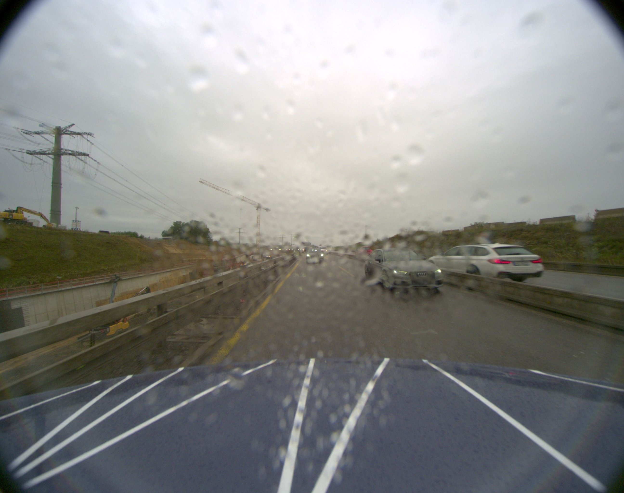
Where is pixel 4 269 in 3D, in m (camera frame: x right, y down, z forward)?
(-44.71, 2.96, 31.71)

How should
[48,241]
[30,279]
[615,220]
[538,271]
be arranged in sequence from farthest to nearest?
[48,241] > [30,279] > [615,220] > [538,271]

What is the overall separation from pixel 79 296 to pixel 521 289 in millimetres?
53433

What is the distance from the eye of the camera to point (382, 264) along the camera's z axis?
8.33 m

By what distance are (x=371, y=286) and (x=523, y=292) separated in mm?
4612

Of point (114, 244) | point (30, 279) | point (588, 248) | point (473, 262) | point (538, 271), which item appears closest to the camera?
point (538, 271)

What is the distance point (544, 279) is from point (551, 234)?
68.6 ft

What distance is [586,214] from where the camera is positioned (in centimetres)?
1914

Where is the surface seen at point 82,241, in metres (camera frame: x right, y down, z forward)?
(-51.11, -1.62, 48.57)

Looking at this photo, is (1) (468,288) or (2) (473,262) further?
(2) (473,262)

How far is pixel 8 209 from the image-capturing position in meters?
43.4

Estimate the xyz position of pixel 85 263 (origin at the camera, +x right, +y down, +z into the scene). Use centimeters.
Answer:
(-4442, 293, 4272)

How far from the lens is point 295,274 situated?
13.4 m

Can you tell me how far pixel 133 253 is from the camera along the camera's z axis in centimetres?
5652

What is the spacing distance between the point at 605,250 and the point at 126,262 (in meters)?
72.9

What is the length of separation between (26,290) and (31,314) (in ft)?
10.9

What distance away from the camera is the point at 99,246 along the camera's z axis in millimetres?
50503

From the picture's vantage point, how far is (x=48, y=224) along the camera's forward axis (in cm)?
4903

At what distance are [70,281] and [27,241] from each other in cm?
1214

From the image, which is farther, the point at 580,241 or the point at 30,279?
the point at 30,279

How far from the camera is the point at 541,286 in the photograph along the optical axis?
6.01 m

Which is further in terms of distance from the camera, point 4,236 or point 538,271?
point 4,236

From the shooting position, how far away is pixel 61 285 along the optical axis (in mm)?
32918
